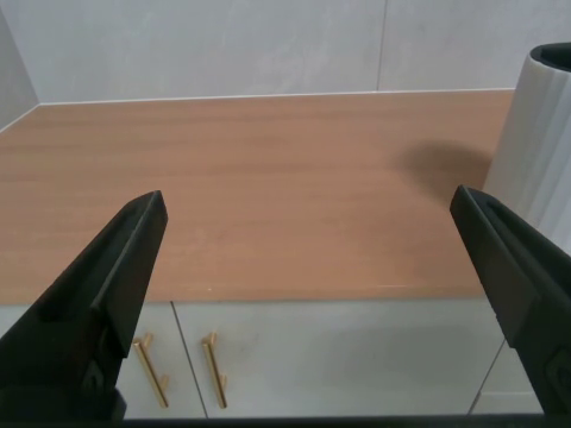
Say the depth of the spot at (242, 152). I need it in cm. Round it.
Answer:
Relative to the camera, the spot at (242, 152) sits at a depth of 66 cm.
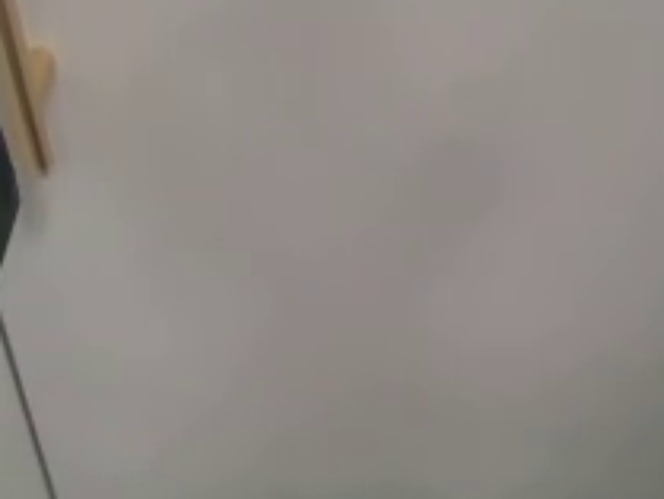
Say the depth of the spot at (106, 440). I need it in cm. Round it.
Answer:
Relative to the camera, the spot at (106, 440) sits at a depth of 44 cm.
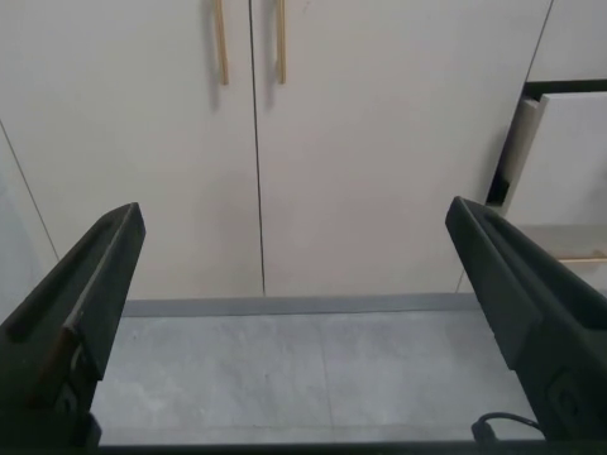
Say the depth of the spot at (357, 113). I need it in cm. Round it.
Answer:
Relative to the camera, the spot at (357, 113) sits at a depth of 67 cm.
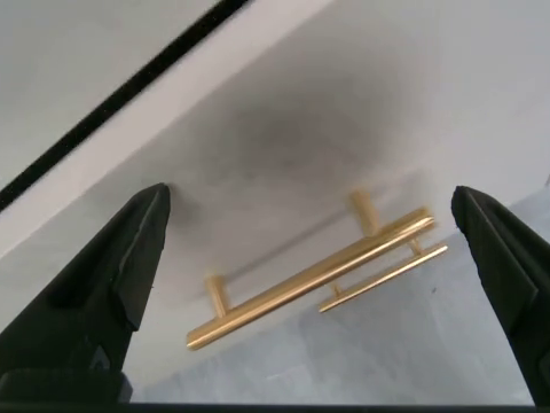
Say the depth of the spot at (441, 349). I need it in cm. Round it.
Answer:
Relative to the camera, the spot at (441, 349) sits at a depth of 56 cm.
